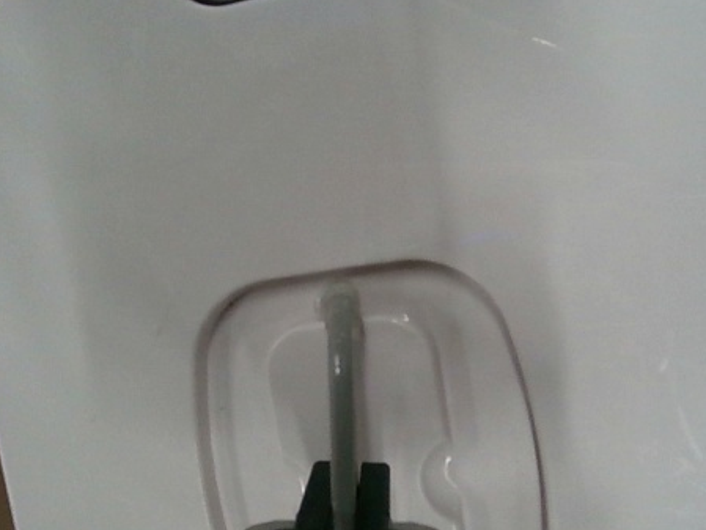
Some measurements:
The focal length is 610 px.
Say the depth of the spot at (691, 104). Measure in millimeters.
137
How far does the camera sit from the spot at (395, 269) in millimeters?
160
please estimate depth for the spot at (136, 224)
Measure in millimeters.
171
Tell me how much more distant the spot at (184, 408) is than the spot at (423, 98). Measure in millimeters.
23
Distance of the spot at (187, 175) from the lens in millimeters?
166
